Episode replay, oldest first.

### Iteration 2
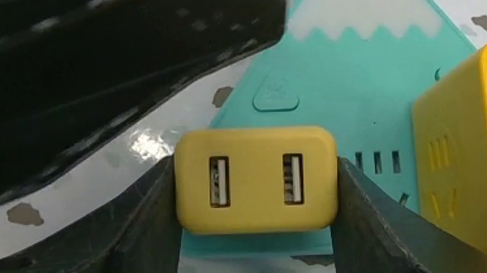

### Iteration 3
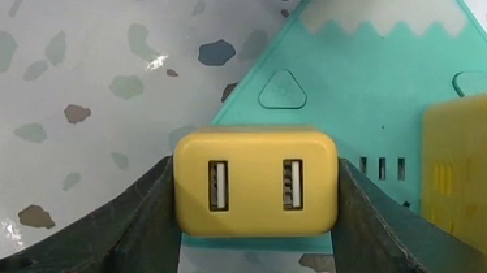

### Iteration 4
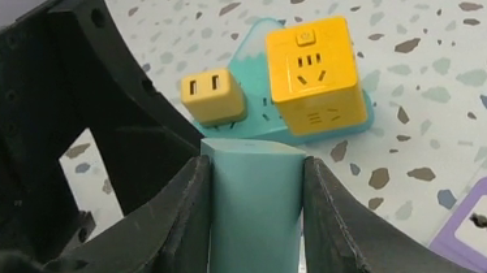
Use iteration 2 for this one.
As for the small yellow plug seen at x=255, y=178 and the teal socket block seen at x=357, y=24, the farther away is the teal socket block.
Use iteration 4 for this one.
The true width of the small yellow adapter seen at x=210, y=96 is 5 cm.
